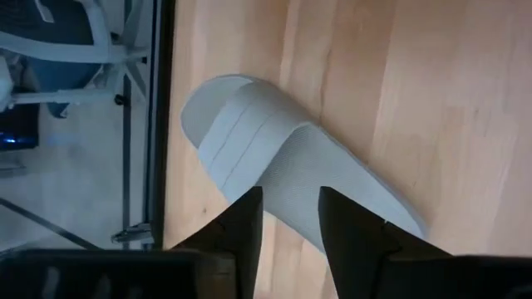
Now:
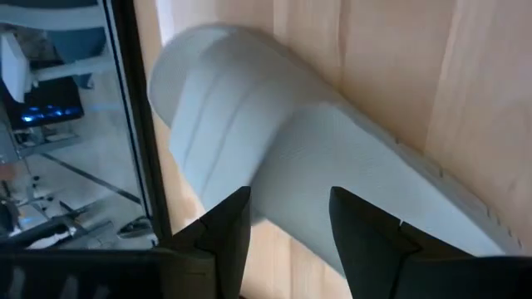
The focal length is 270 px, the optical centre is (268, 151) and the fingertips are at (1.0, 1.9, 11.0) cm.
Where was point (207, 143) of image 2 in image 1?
[235, 151]
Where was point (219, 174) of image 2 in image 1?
[237, 174]
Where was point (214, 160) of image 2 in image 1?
[236, 163]
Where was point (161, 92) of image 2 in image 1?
[191, 120]
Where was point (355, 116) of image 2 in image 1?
[330, 137]
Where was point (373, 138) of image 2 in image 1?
[341, 149]
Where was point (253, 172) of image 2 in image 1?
[262, 174]
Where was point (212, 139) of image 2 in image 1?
[238, 149]
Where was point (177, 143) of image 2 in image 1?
[207, 151]
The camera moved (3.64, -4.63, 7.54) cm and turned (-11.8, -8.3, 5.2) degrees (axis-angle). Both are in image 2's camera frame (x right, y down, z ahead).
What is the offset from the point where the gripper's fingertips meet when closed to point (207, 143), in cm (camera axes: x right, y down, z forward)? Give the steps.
Same point in image 1: (235, 151)
Lens distortion: small
Corrected for the turn = (235, 151) rotated by (11.8, 8.3, -5.2) degrees = (272, 96)
Disparity in x = 272 − 207 = 65 px
Pixels from centre = 272 − 268 = 4 px
Depth = (focal length × move right − pixels from centre × move ahead) / disparity = (270 × 3.64 − 4 × 7.54) / 65 = (982.8 − 30.16) / 65 = 952.64 / 65 = 14.7 cm
Right of the camera = (x − centre x) × depth / focal length = (207 − 268) × 14.7 / 270 = -3.3 cm
Down from the camera = (y − centre y) × depth / focal length = (143 − 151) × 14.7 / 270 = -0.4 cm
From the fingertips = (right, down, depth) − fingertips = (-3.3, -0.4, 14.7) − (1.0, 1.9, 11.0) = (-4.3, -2.3, 3.7) cm
Between the fingers? no
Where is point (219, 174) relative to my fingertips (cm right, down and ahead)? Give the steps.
Same point in image 1: (237, 174)
Lens distortion: small
Corrected for the turn = (237, 174) rotated by (11.8, 8.3, -5.2) degrees = (276, 119)
Disparity in x = 276 − 219 = 57 px
Pixels from centre = 276 − 268 = 8 px
Depth = (focal length × move right − pixels from centre × move ahead) / disparity = (270 × 3.64 − 8 × 7.54) / 57 = (982.8 − 60.32) / 57 = 922.48 / 57 = 16.2 cm
Right of the camera = (x − centre x) × depth / focal length = (219 − 268) × 16.2 / 270 = -2.9 cm
Down from the camera = (y − centre y) × depth / focal length = (174 − 151) × 16.2 / 270 = 1.4 cm
From the fingertips = (right, down, depth) − fingertips = (-2.9, 1.4, 16.2) − (1.0, 1.9, 11.0) = (-3.9, -0.5, 5.2) cm
Between the fingers? no
